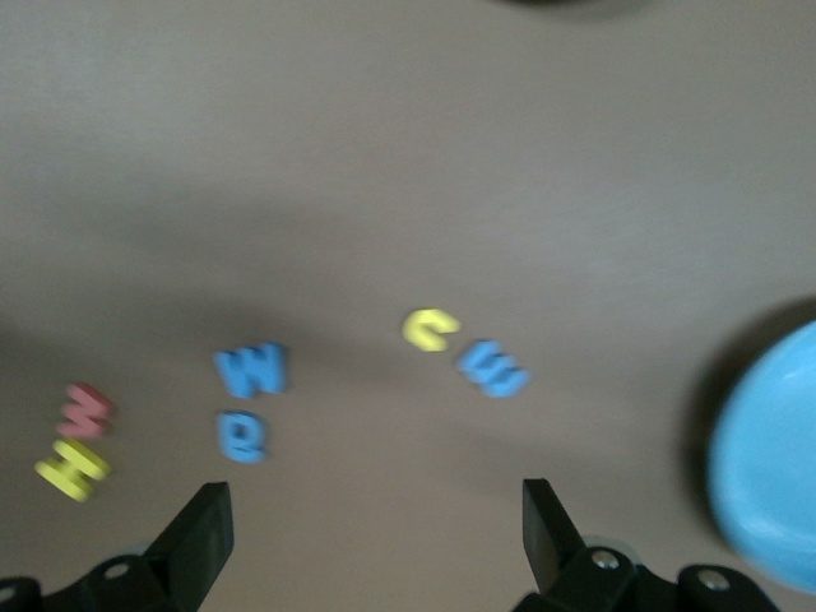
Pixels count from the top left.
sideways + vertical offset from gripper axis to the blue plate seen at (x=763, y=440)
right: 24.5 centimetres, then down: 4.6 centimetres
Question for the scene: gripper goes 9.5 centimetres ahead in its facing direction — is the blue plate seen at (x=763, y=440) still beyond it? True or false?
true
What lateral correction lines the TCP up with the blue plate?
right: 24.5 centimetres
